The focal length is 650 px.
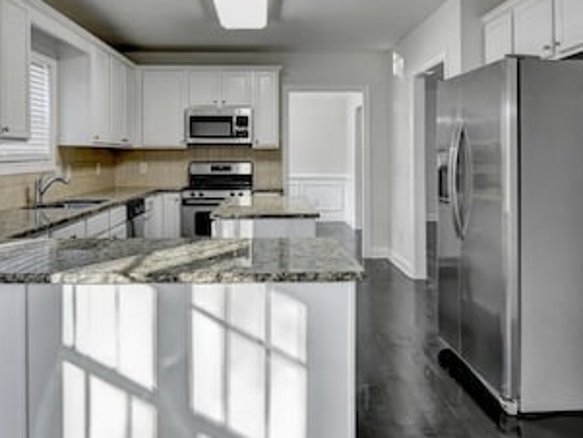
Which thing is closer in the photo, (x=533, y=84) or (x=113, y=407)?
(x=113, y=407)

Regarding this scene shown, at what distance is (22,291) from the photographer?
2096 millimetres

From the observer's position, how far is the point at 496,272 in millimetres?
3277

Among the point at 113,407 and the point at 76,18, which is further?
the point at 76,18

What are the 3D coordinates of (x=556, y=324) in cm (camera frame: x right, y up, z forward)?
(127, -50, 319)

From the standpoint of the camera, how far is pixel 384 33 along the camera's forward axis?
20.6 ft

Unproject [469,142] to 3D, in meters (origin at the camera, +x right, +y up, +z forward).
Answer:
(0.97, 0.42, 3.52)

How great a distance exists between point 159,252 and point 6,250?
608 mm

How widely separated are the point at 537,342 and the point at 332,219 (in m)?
8.34

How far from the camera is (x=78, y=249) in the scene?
2511 mm

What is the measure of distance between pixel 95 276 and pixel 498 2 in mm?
3848

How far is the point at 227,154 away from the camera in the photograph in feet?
24.0

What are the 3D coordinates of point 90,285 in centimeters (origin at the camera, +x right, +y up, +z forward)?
(-63, -20, 208)

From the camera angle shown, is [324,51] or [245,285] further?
[324,51]

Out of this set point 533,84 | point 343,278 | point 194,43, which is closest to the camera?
point 343,278

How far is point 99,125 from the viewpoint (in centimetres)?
553

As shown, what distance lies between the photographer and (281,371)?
2.10 meters

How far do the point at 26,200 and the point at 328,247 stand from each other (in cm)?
305

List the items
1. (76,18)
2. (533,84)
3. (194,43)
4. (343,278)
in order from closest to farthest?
(343,278) < (533,84) < (76,18) < (194,43)

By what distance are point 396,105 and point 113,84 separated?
3.06 metres

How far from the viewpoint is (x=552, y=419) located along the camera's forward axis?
10.4ft

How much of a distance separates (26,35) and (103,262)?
2.20 metres

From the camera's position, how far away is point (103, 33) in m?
6.42
